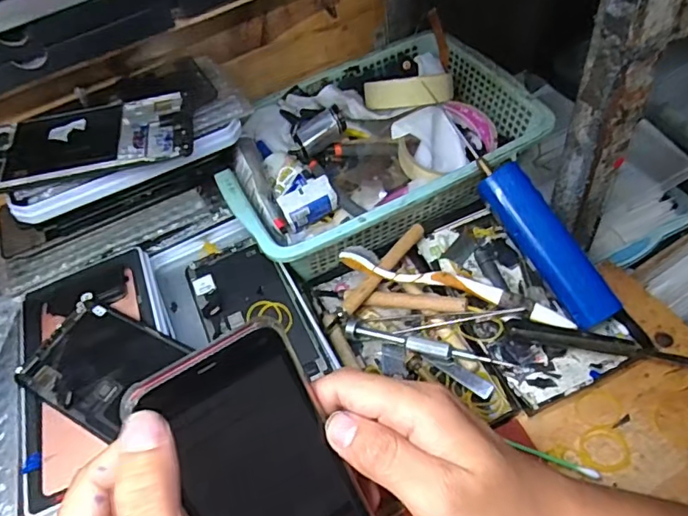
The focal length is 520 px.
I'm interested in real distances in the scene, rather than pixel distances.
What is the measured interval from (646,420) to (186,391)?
0.982 ft

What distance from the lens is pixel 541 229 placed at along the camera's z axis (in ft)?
1.229

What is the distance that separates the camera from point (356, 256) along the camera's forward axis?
16.14 inches

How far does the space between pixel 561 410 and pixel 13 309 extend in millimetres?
381

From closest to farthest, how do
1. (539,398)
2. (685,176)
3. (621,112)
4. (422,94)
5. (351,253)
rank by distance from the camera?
(621,112)
(539,398)
(351,253)
(422,94)
(685,176)

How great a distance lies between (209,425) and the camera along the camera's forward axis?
23.4 cm

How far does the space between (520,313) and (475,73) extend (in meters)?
0.242

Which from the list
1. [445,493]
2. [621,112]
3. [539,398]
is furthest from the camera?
[539,398]

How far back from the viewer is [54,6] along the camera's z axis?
30.4 centimetres

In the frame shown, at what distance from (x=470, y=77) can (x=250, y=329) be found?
1.206 feet

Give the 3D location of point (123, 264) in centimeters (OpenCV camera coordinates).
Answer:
(-17.3, 0.5, 40.7)

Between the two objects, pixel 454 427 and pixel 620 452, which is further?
pixel 620 452

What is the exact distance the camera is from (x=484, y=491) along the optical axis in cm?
22.4

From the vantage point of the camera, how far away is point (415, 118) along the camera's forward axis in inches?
17.71

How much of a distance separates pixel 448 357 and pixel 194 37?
32.6 cm

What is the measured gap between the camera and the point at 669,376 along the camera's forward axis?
357 millimetres

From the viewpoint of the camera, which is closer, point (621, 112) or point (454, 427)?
point (454, 427)

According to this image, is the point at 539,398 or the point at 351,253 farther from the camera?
the point at 351,253

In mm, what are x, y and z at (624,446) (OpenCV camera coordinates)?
(183, 123, 338)

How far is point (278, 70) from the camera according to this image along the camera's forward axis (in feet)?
1.589

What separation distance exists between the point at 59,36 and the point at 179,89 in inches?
3.71

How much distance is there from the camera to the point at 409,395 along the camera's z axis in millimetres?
246

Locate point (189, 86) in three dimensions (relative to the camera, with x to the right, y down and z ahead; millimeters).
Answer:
(-118, -131, 395)
